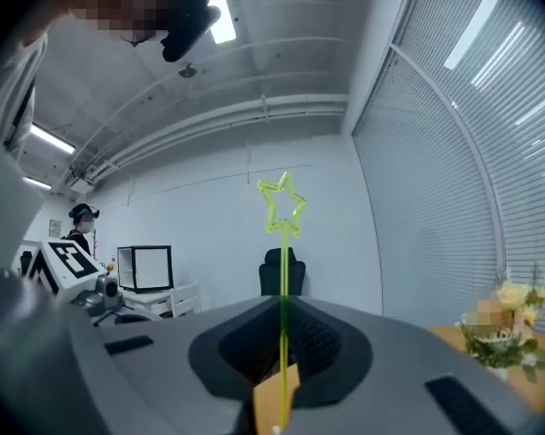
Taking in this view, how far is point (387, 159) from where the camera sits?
98.6cm

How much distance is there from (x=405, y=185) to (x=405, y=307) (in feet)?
3.19

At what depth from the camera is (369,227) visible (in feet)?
4.54

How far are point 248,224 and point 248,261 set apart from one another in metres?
0.44

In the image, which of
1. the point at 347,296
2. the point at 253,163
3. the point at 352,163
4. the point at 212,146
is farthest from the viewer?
the point at 212,146

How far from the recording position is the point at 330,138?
184.5cm

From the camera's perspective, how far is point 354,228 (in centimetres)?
152.4

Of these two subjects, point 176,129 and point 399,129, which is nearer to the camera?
point 399,129

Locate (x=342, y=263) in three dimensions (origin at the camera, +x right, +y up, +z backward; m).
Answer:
(0.770, -0.504, -1.475)

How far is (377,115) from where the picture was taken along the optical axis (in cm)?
96.2

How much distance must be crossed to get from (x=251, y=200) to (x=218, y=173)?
0.66 m

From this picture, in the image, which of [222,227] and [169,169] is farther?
[169,169]

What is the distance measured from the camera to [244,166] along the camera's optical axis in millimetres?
1946

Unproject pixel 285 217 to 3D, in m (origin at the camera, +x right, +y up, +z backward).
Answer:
(0.147, 0.000, -1.710)

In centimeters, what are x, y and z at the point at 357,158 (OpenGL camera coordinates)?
(96.7, 69.6, -148.6)

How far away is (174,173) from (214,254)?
1.53 meters

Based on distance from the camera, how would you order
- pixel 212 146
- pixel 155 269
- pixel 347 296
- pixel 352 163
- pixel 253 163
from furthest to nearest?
pixel 212 146 > pixel 253 163 > pixel 352 163 > pixel 347 296 > pixel 155 269

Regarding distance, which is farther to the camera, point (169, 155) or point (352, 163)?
point (169, 155)

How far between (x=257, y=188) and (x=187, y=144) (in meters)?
1.60

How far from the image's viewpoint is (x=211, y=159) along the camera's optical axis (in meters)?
2.07

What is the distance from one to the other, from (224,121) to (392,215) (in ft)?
6.89

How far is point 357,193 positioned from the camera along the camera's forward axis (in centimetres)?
160.8

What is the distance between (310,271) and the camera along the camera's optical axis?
1530 millimetres
